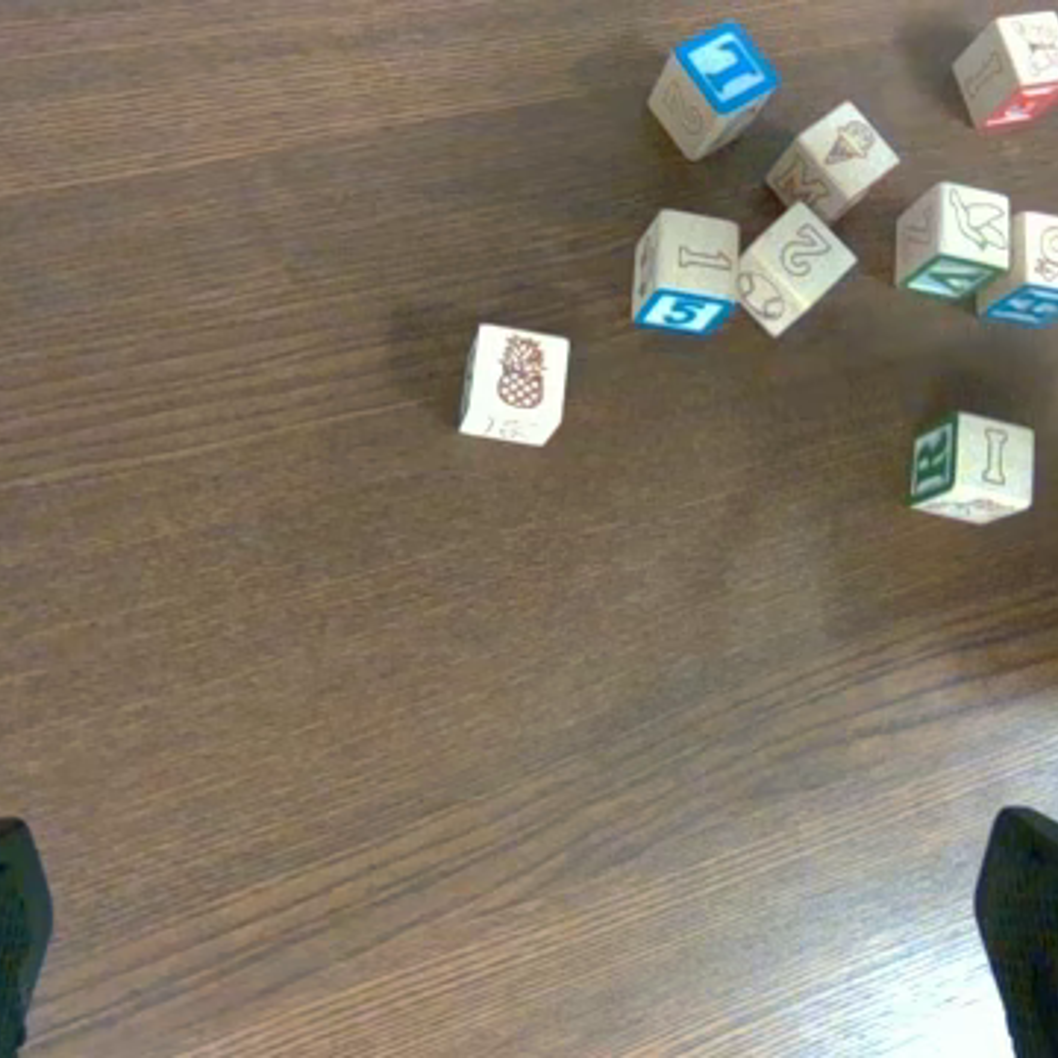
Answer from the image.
Question: Would the red-faced cube @ 1018,69 have a smaller row number than the pale cube @ 971,468 in an image array where row 0 is the top?
Answer: yes

Question: Which arrow key, left or right, moves a cursor on this image from the red-faced cube @ 1018,69 toward the pineapple-printed cube @ 521,357?
Answer: left

Question: From the camera's own point of view, is the red-faced cube @ 1018,69 toward its right or left?
Answer: right

Question: Which side of the pale cube @ 971,468, left or right from the camera's view, is nearer to the pineapple-printed cube @ 521,357 for a hand to reach in?
Answer: left

Question: Treating the picture as a map oriented with south at the top, which is further south: the pineapple-printed cube @ 521,357 or the red-faced cube @ 1018,69?
Answer: the red-faced cube

